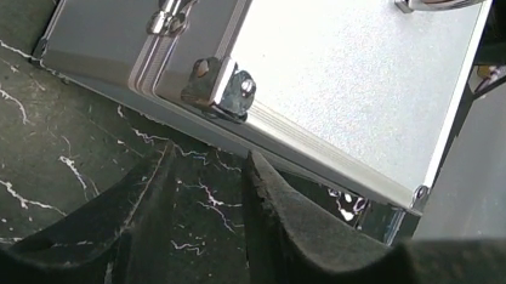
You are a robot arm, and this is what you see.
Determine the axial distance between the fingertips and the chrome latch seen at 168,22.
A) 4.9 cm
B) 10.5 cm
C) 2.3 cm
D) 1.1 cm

A) 4.9 cm

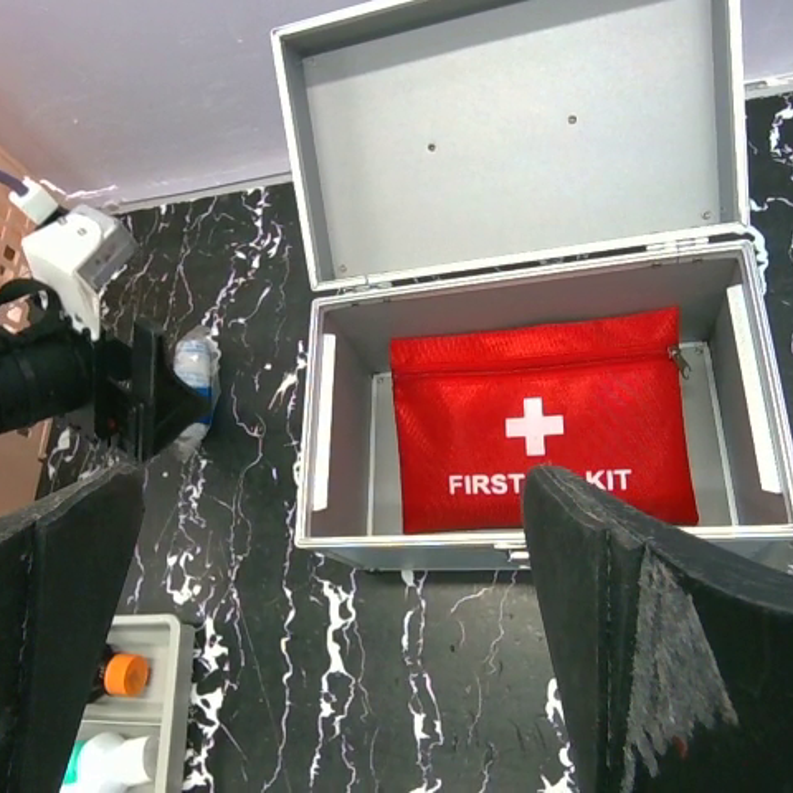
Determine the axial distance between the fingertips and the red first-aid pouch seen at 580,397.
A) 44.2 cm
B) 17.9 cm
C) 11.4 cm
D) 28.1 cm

B) 17.9 cm

